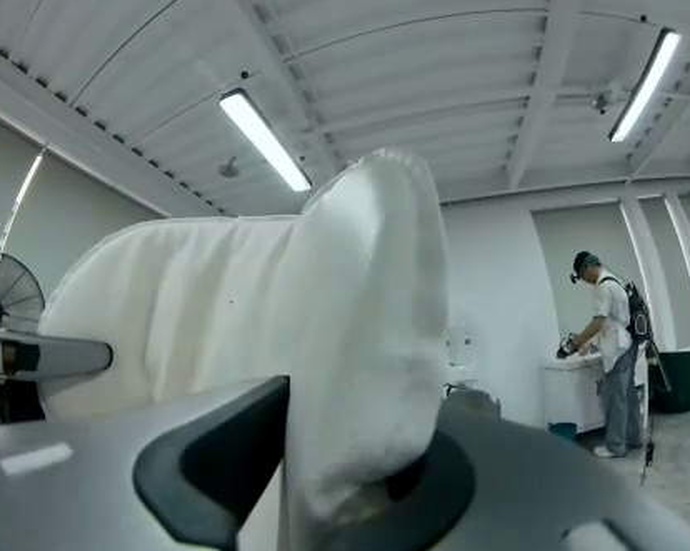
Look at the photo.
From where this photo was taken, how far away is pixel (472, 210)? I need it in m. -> 2.858 m
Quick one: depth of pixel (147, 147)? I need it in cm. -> 188.7 cm
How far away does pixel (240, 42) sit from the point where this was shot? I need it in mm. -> 1142 mm
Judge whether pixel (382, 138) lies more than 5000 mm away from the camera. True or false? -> false
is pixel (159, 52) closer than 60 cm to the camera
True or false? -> false
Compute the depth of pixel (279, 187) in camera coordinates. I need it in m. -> 2.815 m
